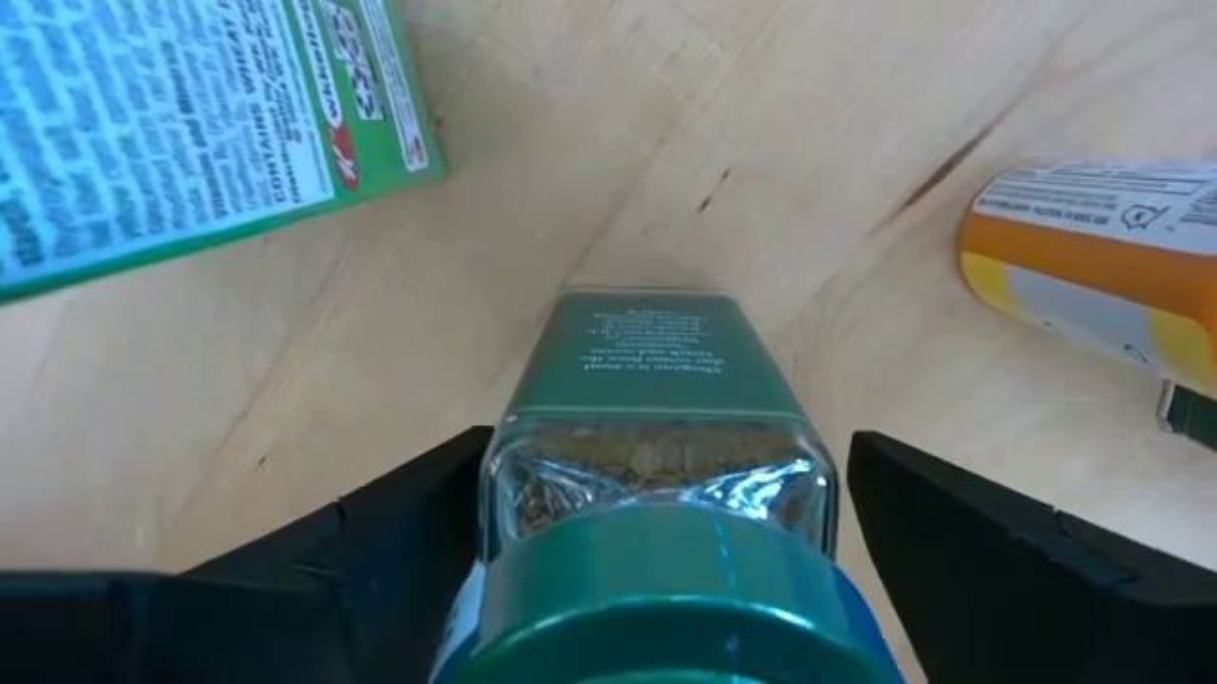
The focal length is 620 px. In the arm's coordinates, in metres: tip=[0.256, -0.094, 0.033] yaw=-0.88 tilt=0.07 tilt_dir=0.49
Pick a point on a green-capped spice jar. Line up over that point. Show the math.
Green-capped spice jar: at (656, 474)
Going straight down, the gripper lands at: (652, 373)
Offset right in the picture ≈ -0.006 m
Offset up in the picture ≈ 0.014 m, ignoring height (the point only appears below the landing spot because of the viewpoint)
Picture right, in the arm's axes = (cos(yaw), sin(yaw)) = (cos(-0.88), sin(-0.88)) = (0.637, -0.771)
Picture up, in the arm's axes = (-sin(yaw), cos(yaw)) = (0.771, 0.637)
Move = offset right × picture right + offset up × picture up = -0.006 × (0.637, -0.771) + 0.014 × (0.771, 0.637) = (0.007, 0.014) m
Goal = tip + move = (0.256, -0.094) + (0.007, 0.014) = (0.263, -0.080) m
Length of the move = √(0.007² + 0.014²) = 0.016 m
Lined up already (within 0.02 m)? 0.016 < 0.02, so yes
